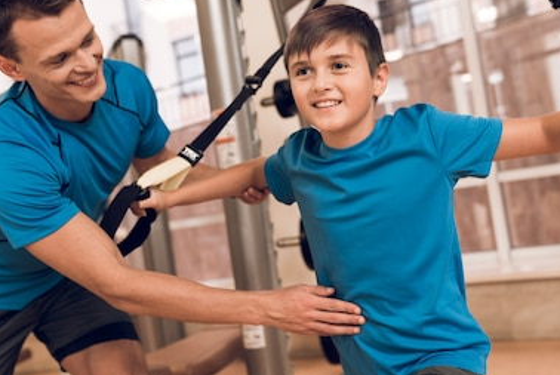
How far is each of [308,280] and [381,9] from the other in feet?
6.06

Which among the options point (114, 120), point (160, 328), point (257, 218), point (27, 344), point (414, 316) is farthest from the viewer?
point (27, 344)

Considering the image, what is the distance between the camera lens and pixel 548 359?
281 cm

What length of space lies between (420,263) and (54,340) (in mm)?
982

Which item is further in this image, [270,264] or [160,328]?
[160,328]

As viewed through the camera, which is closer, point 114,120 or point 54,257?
point 54,257

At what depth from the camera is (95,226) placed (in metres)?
1.35

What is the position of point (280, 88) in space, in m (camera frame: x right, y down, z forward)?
(0.00, -0.31, 1.98)

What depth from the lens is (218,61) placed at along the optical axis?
201 cm

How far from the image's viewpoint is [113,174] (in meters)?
1.64

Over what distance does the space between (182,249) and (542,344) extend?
2.51 metres

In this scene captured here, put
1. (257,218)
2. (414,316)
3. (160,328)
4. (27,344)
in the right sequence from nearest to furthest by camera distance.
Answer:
1. (414,316)
2. (257,218)
3. (160,328)
4. (27,344)

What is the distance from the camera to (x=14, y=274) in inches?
64.2

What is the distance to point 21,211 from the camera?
1327 mm

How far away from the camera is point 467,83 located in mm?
3646

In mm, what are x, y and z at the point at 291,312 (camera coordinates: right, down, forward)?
(22, 231, 1190)

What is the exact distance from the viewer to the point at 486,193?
11.9 feet

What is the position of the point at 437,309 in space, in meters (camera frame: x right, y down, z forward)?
(0.30, 0.23, 1.21)

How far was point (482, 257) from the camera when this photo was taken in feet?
12.1

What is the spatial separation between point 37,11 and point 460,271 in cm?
103

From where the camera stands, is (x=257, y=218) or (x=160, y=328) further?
(x=160, y=328)

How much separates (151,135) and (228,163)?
0.36 m

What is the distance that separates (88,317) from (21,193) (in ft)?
1.51
